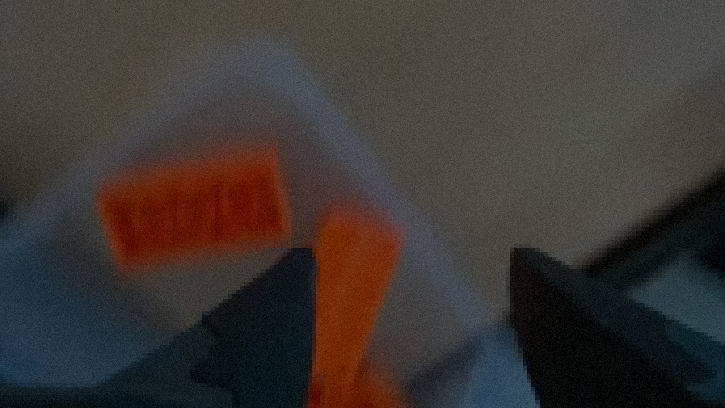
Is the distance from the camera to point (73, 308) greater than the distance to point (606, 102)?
No

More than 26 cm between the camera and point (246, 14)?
No

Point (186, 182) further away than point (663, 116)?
No

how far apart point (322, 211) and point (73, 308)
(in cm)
About 10.3 cm

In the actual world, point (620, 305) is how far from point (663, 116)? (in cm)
About 19.9 cm

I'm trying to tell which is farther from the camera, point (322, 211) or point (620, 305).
Point (322, 211)

